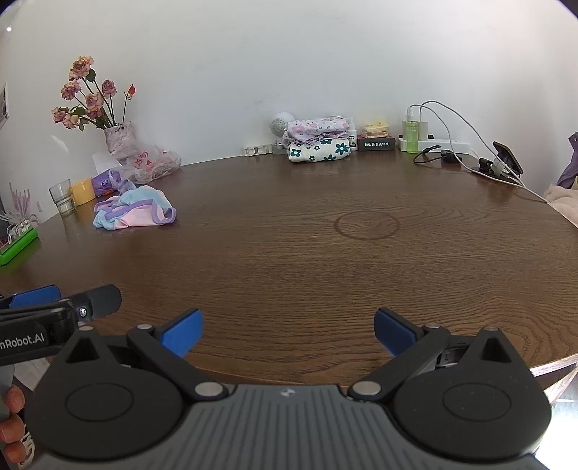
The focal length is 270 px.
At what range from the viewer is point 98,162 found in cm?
76.7

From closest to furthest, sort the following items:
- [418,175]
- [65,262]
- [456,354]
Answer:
[456,354] < [65,262] < [418,175]

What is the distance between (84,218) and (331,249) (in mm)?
649

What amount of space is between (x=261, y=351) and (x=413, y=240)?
18.8cm

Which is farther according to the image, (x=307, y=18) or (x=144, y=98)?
(x=144, y=98)

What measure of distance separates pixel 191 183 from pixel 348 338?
0.586m

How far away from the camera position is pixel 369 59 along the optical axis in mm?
656

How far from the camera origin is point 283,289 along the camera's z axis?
0.729 ft

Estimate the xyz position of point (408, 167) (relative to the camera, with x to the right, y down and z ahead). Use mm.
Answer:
(250, -163, 513)

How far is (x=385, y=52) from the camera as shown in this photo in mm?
631

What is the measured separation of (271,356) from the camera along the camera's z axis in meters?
0.162

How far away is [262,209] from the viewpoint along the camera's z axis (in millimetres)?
392

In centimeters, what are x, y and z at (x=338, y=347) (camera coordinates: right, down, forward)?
(3.1, 6.5, 16.0)

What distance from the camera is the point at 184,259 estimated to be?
289mm

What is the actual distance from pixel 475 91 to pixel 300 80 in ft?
1.896

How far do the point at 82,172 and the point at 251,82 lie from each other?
1067mm

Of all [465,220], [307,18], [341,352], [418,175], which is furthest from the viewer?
[307,18]

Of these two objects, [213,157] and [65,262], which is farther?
[213,157]

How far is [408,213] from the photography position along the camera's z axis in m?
0.317

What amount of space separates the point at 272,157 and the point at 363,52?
1.457 feet

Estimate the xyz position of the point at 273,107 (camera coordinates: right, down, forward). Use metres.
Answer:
(-0.051, -0.446, 0.799)

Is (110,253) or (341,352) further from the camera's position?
(110,253)

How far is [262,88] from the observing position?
0.772 m
